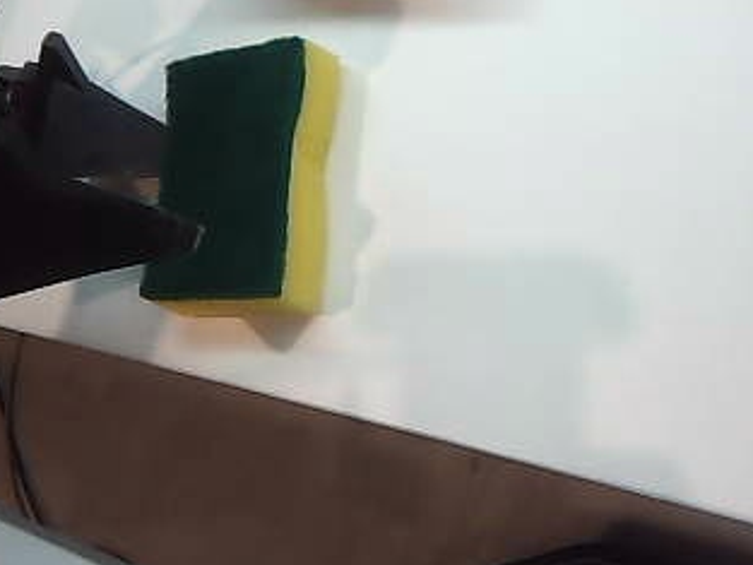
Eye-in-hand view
longest dimension the sponge
In inches, please. Roughly is fine. Number only.
4

What's the distance to the sponge from the camera position (inches)? Roughly is fine. Number only.
17

